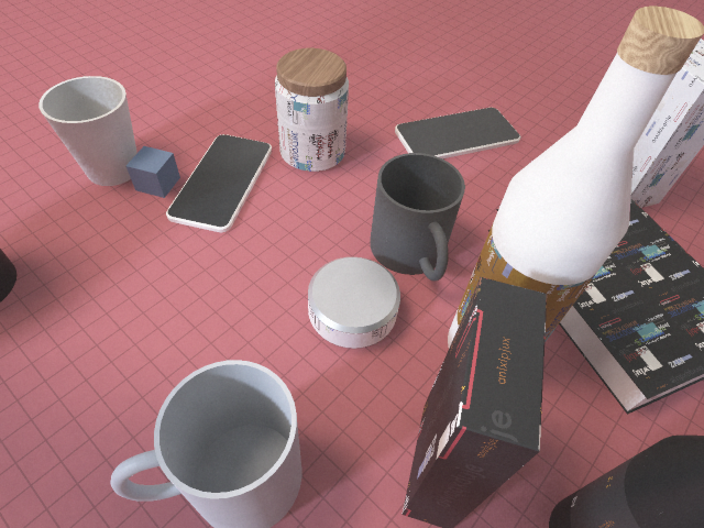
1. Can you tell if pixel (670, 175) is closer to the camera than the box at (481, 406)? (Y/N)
N
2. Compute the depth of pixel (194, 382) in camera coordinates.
30.9 cm
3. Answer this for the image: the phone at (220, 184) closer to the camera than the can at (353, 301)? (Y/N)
N
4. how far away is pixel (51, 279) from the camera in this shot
47.6 cm
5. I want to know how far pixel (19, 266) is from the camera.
48.4 cm
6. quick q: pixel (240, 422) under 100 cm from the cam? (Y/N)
Y
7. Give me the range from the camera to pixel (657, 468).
25.2 cm
